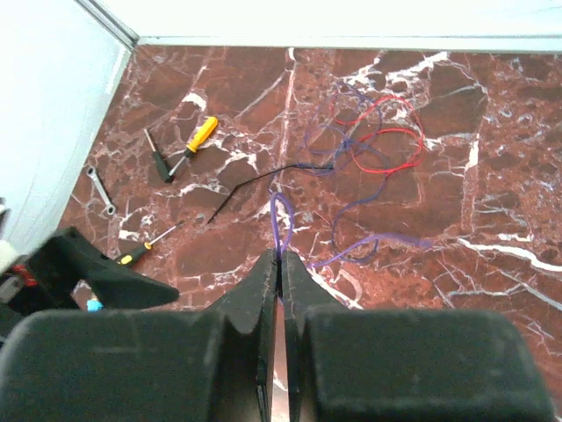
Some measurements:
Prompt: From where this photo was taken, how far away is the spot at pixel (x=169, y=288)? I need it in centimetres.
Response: 33.0 centimetres, roughly.

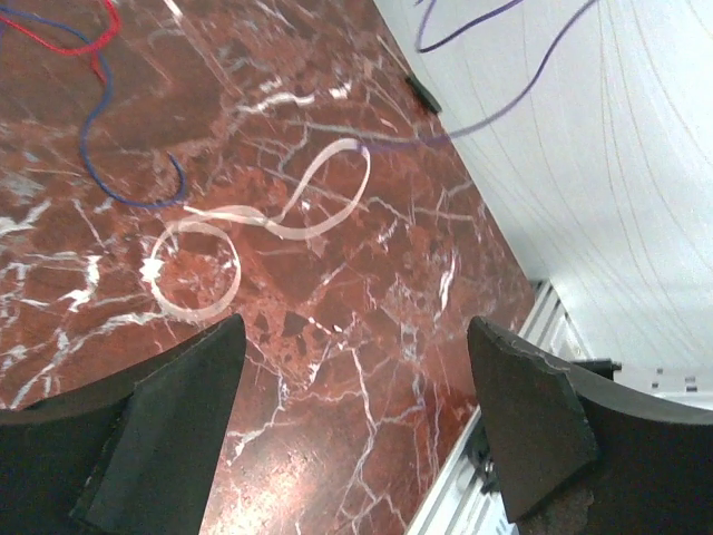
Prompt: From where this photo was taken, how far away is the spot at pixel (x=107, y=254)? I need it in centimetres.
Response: 30.8 centimetres, roughly.

